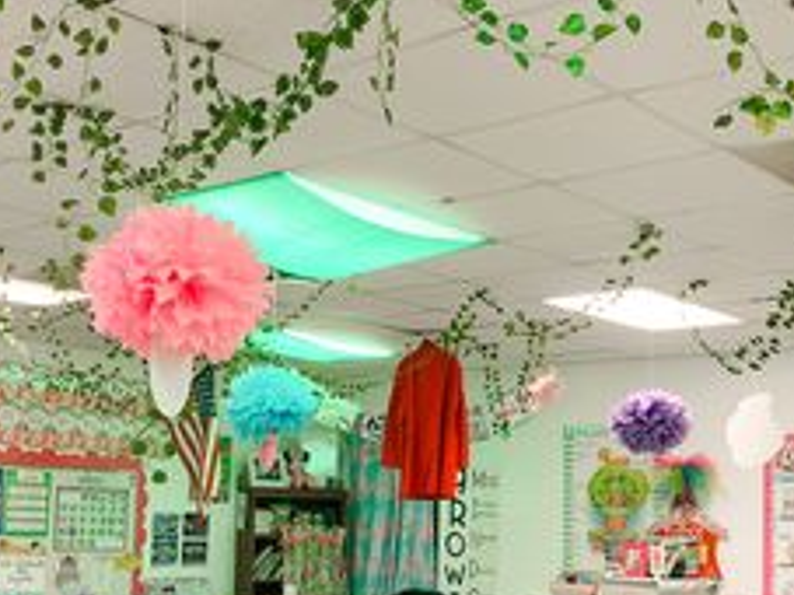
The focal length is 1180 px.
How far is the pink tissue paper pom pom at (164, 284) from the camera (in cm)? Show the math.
Opposite edges: (81, 283), (271, 284)
Physical span ≈ 33.2 cm
Apparent span = √((271 − 81)² + (284 − 283)²) = 190 px
Depth = focal length × physical span ÷ apparent span = 1180 × 33.2 ÷ 190 = 206.2 cm
